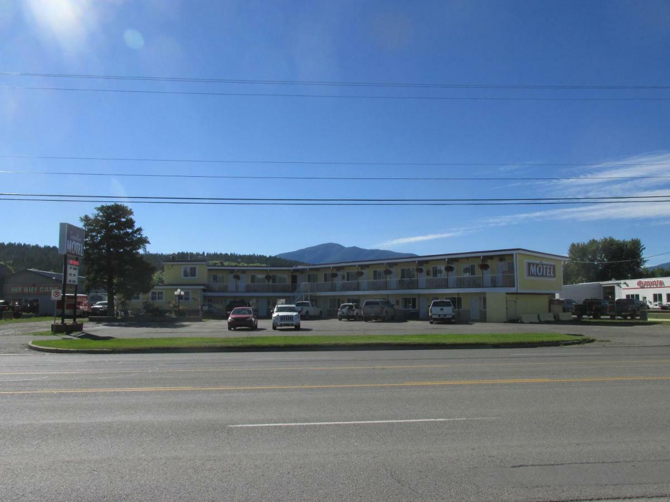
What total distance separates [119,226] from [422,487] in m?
49.2

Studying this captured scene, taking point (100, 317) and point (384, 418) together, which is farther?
point (100, 317)

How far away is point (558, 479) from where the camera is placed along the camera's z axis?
5.23 metres

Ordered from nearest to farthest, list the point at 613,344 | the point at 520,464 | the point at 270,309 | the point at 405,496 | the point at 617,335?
the point at 405,496
the point at 520,464
the point at 613,344
the point at 617,335
the point at 270,309

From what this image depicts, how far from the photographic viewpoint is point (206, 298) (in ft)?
204

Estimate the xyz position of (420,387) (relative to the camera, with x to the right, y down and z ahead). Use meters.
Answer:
(1.72, 2.76, 10.37)

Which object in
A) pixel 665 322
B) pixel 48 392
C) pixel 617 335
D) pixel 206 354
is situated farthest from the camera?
pixel 665 322

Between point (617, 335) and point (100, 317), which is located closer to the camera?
point (617, 335)

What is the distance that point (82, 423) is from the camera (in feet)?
24.7

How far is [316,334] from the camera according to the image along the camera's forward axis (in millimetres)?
27312

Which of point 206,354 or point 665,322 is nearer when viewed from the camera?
point 206,354

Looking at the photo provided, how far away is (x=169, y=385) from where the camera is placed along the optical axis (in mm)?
10945

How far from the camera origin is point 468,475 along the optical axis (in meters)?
5.31

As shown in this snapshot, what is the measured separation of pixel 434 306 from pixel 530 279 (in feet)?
33.3

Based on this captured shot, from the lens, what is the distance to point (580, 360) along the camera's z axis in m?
15.8

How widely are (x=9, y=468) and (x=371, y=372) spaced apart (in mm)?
8644

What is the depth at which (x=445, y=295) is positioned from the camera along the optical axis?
158 feet

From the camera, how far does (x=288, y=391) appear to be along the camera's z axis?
9.98 meters

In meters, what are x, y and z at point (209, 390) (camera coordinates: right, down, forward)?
(-2.52, 2.78, 10.30)

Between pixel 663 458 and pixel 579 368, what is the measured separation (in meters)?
8.12

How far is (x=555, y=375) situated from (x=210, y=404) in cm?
808

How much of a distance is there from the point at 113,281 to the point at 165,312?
577 cm

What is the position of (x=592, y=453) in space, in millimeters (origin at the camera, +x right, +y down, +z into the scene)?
(3007, 2374, 6027)
